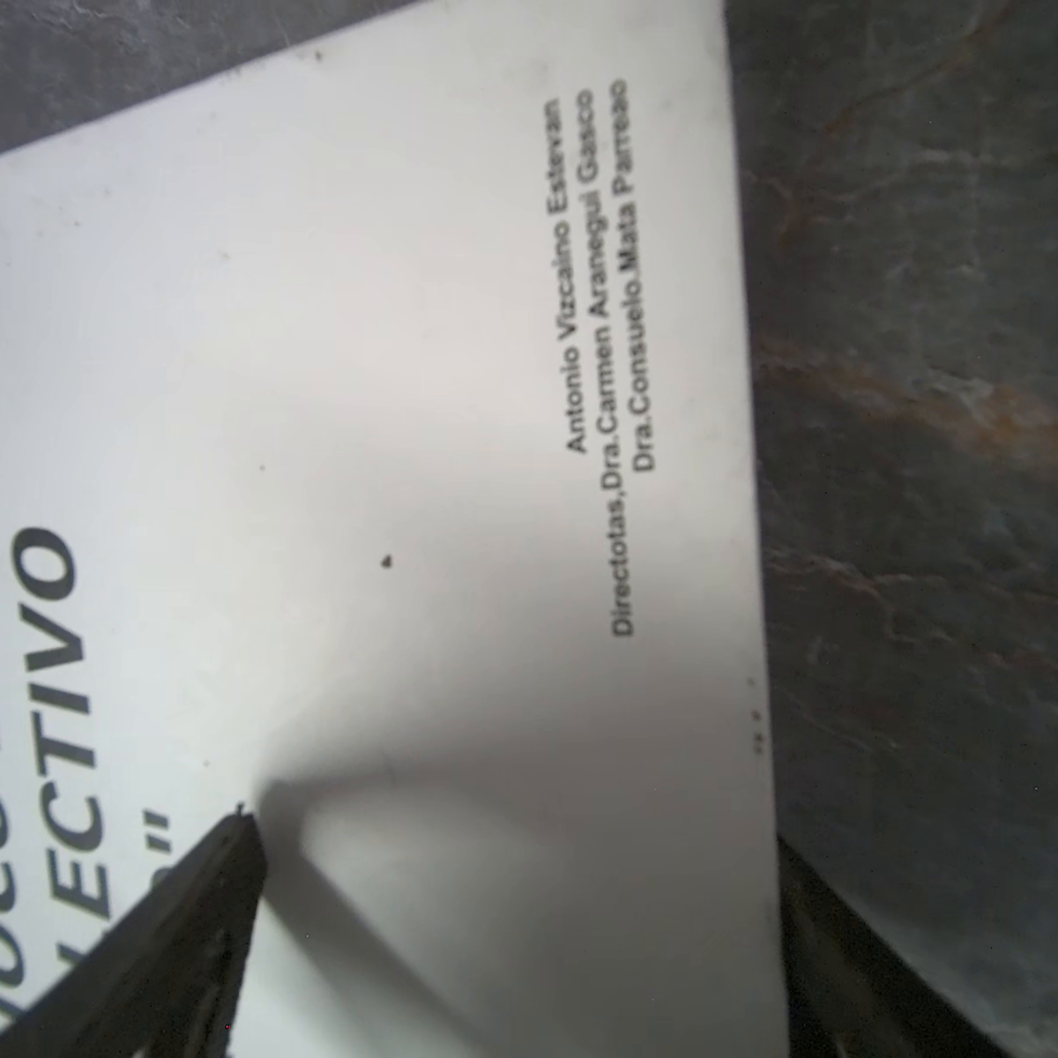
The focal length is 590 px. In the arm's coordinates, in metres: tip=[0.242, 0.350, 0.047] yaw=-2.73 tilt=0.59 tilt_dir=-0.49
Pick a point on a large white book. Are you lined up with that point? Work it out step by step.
Large white book: pixel (233, 435)
Where the gripper would land: (479, 850)
Gap right in the image ≈ -0.032 m
Gap up in the image ≈ 0.061 m
Image right, in the arm's axes = (cos(yaw), sin(yaw)) = (cos(-2.73), sin(-2.73)) = (-0.916, -0.400)
Image up, in the arm's axes = (-sin(yaw), cos(yaw)) = (0.400, -0.916)
Move = gap right × image right + gap up × image up = -0.032 × (-0.916, -0.400) + 0.061 × (0.400, -0.916) = (0.054, -0.043) m
Target = tip + move = (0.242, 0.350) + (0.054, -0.043) = (0.296, 0.307) m
Length of the move = √(0.054² + (-0.043)²) = 0.069 m
Lined up (within 0.02 m)? 0.069 ≥ 0.02, so no
